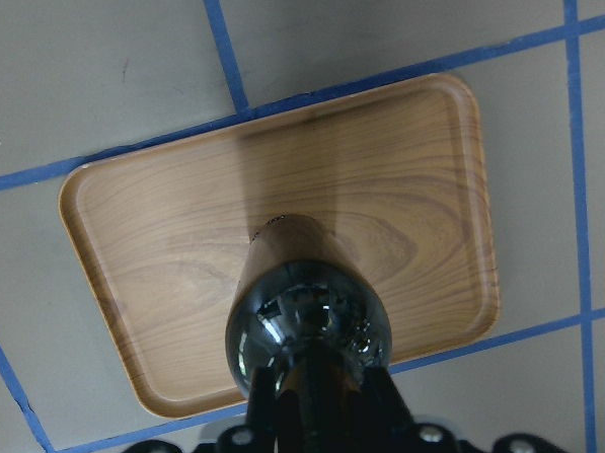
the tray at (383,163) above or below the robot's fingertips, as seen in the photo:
Above.
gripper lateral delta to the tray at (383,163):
6.1 centimetres right.
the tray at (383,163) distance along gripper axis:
20.5 centimetres.
